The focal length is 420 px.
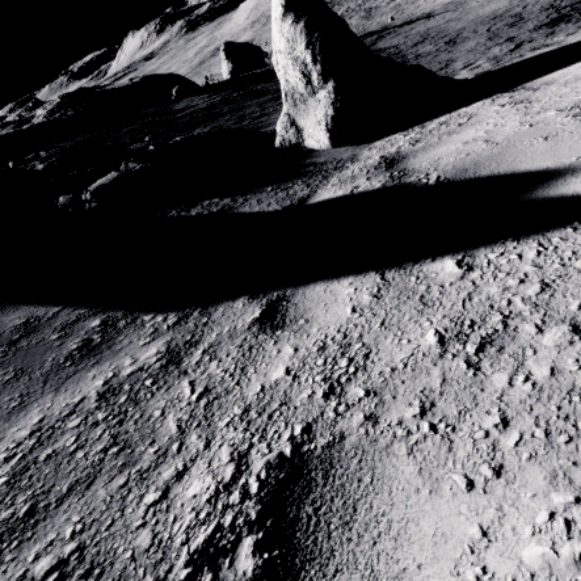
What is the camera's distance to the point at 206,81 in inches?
3010

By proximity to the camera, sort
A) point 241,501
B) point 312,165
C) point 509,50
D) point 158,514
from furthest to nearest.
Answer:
point 509,50 > point 312,165 > point 158,514 > point 241,501

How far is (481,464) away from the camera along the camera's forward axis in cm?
119

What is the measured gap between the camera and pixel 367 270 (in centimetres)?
250

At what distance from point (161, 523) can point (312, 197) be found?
3749mm

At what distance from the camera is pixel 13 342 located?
10.9 ft

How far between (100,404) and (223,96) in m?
18.8

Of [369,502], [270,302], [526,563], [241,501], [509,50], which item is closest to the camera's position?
[526,563]

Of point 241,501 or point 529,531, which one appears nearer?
point 529,531

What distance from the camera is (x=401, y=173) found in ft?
12.8

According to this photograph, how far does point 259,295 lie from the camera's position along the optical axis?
2839 millimetres

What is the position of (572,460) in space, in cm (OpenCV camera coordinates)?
(78, 47, 108)

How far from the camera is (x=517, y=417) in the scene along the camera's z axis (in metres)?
1.27

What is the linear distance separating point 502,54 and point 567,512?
12.9 meters

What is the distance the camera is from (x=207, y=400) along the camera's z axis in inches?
81.1

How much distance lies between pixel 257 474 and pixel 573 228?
186 centimetres

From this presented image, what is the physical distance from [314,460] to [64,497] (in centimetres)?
110

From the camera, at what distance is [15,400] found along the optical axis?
2.64 metres

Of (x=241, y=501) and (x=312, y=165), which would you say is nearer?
(x=241, y=501)

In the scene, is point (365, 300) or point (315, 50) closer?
point (365, 300)

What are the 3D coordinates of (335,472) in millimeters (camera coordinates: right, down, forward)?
(156, 621, 1387)

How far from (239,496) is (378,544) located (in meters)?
0.55

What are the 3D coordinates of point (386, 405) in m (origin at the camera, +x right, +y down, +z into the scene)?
(0.37, 0.44, 1.54)
